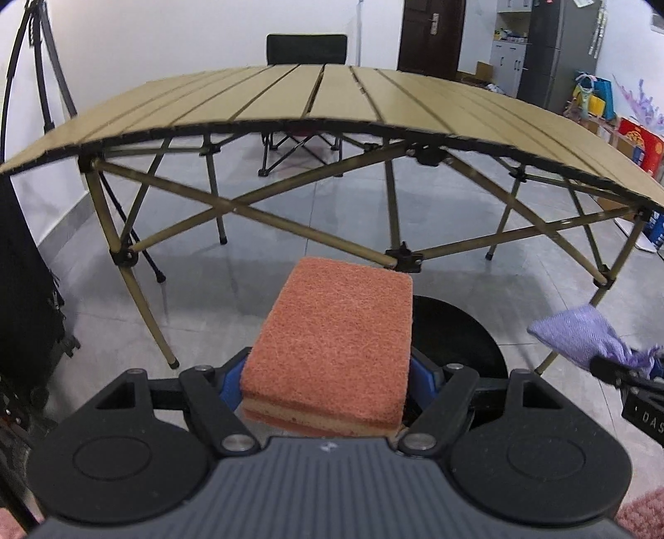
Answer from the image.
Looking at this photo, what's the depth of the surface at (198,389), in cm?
8.2

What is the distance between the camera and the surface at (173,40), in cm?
131.9

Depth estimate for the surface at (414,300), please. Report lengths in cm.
39.3

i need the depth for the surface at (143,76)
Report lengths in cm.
145.9

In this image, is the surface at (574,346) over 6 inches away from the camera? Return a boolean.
true

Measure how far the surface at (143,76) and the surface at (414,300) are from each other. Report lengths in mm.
2206

